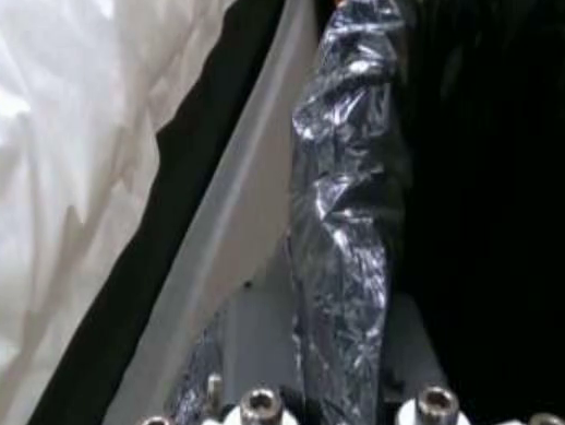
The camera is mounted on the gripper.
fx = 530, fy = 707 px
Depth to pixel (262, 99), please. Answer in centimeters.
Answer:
About 95.6 cm from the camera.
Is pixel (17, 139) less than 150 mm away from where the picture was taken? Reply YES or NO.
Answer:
NO.
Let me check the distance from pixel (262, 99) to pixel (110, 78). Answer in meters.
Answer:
Estimated: 0.502 m.
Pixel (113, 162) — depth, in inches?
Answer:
The camera is 18.5 in from pixel (113, 162).
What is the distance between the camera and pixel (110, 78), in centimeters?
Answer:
47.0 cm or so.
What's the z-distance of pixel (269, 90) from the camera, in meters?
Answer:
I'd estimate 0.989 m.
